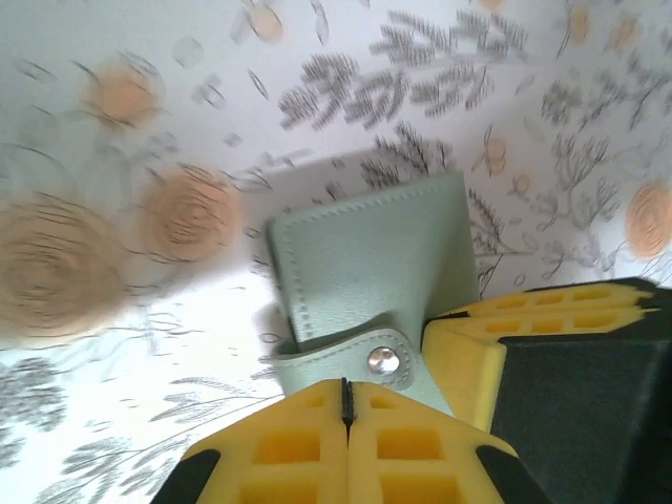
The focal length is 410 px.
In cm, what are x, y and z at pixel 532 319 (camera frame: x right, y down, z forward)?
(5.6, 1.9, 11.8)

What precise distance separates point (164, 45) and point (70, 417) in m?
0.114

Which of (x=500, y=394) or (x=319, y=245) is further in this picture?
(x=319, y=245)

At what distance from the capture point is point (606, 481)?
3.82 inches

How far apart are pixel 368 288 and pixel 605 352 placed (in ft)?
0.225

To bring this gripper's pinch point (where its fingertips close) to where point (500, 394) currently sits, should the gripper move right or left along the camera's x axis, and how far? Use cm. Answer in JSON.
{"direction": "right", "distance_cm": 4.1}

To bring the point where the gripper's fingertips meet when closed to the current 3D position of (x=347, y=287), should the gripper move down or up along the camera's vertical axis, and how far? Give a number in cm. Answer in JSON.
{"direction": "up", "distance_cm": 2.3}

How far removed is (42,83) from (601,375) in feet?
0.521

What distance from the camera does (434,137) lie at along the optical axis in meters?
0.154

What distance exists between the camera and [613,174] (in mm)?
192

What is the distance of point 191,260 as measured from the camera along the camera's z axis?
0.421 feet

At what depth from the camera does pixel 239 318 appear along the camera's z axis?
137mm

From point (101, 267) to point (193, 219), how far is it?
0.030m

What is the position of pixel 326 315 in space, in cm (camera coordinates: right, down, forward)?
(-0.4, 2.0, 13.3)

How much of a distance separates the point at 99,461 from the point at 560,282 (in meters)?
0.195

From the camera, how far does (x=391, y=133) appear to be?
0.147m

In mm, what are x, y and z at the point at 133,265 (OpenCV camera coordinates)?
(-62, 4, 123)

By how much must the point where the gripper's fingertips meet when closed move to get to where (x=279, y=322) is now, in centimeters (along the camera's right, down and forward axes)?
(-2.3, -1.0, 4.8)

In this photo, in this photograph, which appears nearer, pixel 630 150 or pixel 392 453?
pixel 392 453

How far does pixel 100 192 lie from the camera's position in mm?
117

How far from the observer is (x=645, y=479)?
9.7 centimetres

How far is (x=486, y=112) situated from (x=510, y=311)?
8.0 cm

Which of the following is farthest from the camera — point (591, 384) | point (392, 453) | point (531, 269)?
point (531, 269)

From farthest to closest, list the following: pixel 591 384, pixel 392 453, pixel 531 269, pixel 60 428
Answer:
pixel 531 269 > pixel 60 428 > pixel 591 384 > pixel 392 453

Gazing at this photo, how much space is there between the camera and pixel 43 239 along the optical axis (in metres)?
0.113

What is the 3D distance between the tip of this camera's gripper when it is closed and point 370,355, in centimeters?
4.4

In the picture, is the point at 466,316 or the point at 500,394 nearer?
the point at 500,394
